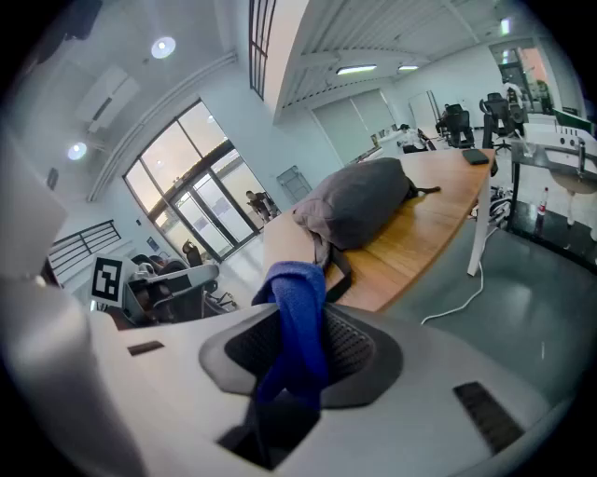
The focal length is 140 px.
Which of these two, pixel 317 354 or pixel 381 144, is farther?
pixel 381 144

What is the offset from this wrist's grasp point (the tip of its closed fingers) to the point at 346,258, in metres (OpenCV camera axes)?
(0.122, 0.004, 0.224)

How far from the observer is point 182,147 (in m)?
3.085

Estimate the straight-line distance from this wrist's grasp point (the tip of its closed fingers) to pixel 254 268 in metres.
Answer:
2.722

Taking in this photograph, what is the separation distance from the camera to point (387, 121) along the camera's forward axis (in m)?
3.885

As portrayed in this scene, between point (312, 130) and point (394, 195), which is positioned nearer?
point (394, 195)

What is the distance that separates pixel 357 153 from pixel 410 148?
1.692m

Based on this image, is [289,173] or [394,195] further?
[289,173]

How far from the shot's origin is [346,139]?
3.861 metres

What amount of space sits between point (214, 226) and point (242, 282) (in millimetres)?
2586

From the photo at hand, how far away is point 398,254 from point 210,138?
500.7 cm

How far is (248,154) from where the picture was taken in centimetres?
343.2

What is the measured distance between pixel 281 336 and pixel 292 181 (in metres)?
3.974

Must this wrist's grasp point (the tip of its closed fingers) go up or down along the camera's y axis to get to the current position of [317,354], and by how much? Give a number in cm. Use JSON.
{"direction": "down", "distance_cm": 3.6}

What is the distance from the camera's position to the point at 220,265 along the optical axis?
13.236 ft

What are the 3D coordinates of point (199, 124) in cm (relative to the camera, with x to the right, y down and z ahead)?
(-296.7, -329.7, 299.2)

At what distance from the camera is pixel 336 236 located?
13.10 inches

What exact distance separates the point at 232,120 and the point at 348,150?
3.557 metres

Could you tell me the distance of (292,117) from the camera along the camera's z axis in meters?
3.296

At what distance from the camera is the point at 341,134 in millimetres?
3783

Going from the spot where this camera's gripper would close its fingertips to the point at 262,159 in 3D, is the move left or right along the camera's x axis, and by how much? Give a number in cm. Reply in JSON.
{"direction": "left", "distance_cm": 100.1}

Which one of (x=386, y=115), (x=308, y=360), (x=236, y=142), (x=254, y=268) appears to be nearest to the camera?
(x=308, y=360)

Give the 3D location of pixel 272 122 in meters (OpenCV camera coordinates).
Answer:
(-0.718, -3.072, 3.195)

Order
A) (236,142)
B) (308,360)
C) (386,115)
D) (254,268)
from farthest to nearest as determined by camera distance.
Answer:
(386,115)
(236,142)
(254,268)
(308,360)

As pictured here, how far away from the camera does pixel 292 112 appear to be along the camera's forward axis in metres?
3.236

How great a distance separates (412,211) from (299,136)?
13.818ft

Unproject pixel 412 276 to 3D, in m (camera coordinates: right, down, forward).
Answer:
(0.200, 0.072, 0.204)
